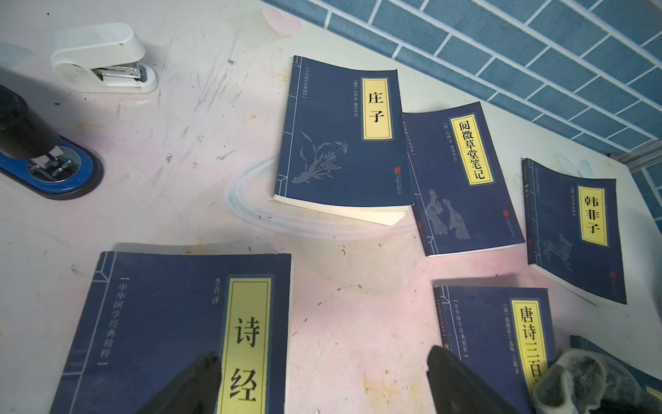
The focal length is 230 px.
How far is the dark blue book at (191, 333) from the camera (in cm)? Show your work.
Real size ~ 13.0 cm
Edge pixels: (75, 332), (288, 335)
Size in pixels = sqrt((288 - 75)**2 + (335 - 332)**2) = 213 px
Distance = focal length * real size / size in pixels = 230 * 13.0 / 213 = 14.0 cm
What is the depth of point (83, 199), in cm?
17.0
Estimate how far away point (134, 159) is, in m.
0.191
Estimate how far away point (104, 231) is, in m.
0.169
